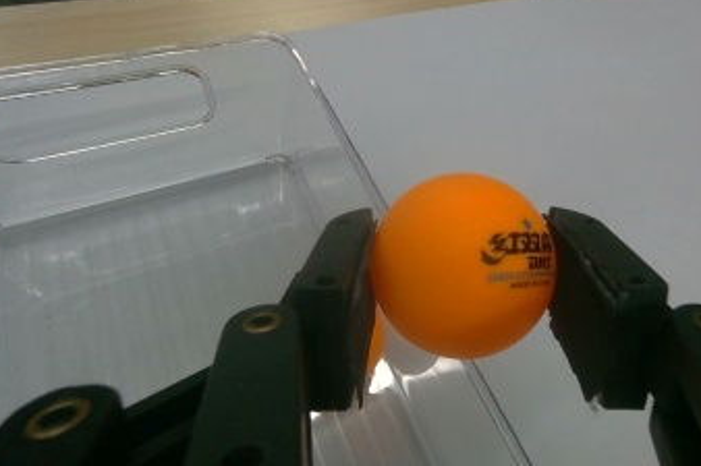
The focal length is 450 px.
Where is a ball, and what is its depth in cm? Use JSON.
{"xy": [461, 266], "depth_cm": 7.1}
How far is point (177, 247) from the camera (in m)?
0.212
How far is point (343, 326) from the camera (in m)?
0.070
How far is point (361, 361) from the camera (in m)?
0.080
